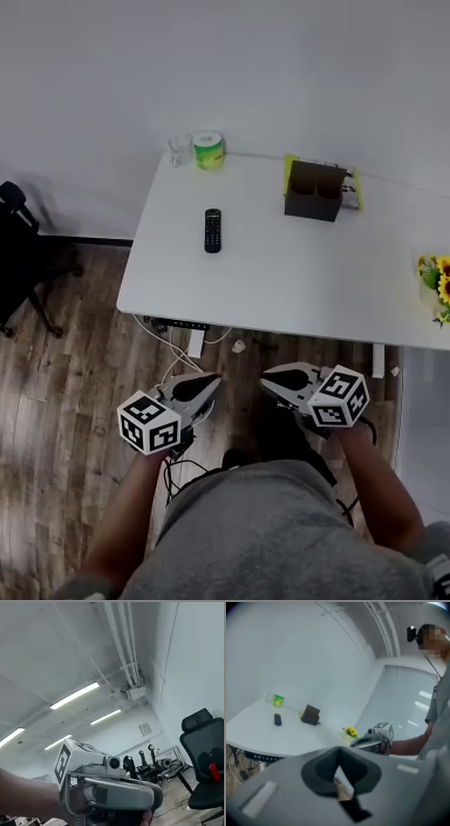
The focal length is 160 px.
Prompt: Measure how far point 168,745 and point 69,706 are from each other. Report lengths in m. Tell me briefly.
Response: That's roughly 3.26 meters.

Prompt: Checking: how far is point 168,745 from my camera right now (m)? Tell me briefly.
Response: 4.57 meters or so.

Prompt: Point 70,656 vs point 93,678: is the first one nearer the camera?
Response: Yes

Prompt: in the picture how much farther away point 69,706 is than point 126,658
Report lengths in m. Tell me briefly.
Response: It's 2.10 meters farther away.

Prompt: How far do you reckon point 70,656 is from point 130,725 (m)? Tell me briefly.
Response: Around 2.51 meters.

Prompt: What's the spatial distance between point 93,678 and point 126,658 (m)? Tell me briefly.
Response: That's roughly 1.70 meters.

